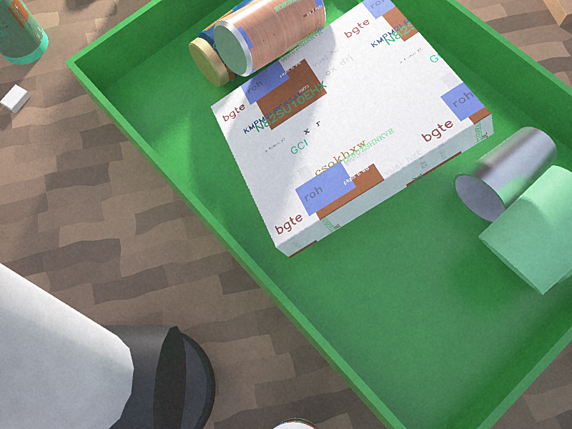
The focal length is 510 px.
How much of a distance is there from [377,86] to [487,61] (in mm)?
191

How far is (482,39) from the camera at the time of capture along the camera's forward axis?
61.9cm

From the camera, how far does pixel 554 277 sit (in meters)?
0.49

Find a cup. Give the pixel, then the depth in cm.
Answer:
(505,173), 54.4 cm

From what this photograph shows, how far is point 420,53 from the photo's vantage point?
1.747 ft

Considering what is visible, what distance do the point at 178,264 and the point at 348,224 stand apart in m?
0.21

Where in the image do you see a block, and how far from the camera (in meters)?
(15, 99), 0.672 meters

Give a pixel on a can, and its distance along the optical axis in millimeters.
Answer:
[266,31], 555 millimeters

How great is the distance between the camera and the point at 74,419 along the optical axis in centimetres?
30.7

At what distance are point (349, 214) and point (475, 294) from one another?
0.18 m

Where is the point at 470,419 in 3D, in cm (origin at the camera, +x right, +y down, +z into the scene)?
(18.0, 20.0, 50.2)

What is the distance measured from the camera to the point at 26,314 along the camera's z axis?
0.23 meters

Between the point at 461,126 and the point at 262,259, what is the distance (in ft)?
0.86

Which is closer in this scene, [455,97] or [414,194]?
[455,97]

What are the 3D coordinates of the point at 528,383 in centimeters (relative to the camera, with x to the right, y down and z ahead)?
(22.3, 15.6, 47.2)

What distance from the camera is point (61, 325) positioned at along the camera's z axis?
0.879 ft

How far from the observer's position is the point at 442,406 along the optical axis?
535 mm

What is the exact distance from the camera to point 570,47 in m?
0.68

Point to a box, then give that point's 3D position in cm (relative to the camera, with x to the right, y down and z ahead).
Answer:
[347,123], at (6.4, -9.5, 53.6)

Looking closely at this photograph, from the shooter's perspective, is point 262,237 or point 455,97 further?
point 262,237

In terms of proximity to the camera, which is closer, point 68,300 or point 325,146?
point 325,146
